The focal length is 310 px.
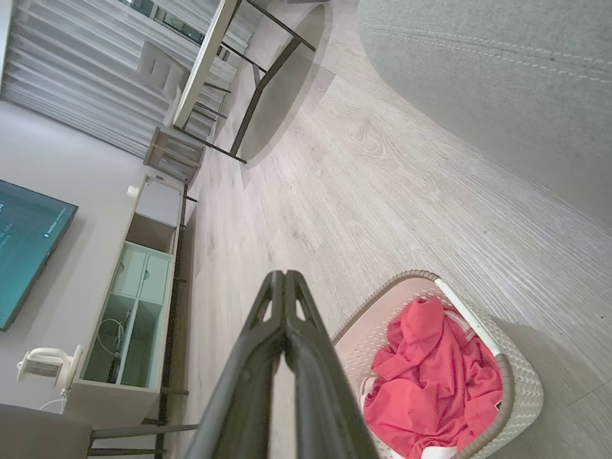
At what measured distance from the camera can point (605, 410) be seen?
365 millimetres

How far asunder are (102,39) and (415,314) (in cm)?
437.4

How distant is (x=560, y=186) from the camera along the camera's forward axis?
1.039ft

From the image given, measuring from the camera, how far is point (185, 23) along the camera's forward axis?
345.3 centimetres

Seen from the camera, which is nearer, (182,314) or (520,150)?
(520,150)

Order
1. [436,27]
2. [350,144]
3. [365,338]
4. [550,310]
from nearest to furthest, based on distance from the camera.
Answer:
[436,27]
[550,310]
[365,338]
[350,144]

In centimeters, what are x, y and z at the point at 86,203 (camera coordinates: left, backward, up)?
(208.0, -281.3, 25.0)

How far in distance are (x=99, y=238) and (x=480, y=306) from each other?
291.5cm

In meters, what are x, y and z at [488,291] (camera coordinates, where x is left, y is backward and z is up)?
(-0.285, -0.514, -0.098)

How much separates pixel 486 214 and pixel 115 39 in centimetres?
427.8

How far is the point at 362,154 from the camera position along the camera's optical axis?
92.9 cm

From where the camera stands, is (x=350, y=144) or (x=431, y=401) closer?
(x=431, y=401)

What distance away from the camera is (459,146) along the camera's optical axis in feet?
2.13

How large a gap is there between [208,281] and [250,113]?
1053mm

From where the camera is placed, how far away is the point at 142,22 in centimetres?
334.1

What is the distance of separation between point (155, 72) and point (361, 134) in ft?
10.58

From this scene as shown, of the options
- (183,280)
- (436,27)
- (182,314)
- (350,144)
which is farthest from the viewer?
(183,280)

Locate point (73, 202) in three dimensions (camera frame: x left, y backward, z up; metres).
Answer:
(2.151, -2.737, 0.250)

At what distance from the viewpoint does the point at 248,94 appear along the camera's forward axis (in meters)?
2.61

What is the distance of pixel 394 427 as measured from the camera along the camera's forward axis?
484mm

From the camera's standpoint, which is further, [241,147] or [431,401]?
[241,147]

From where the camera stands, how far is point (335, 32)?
1.42 meters

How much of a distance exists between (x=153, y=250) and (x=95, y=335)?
2.149ft
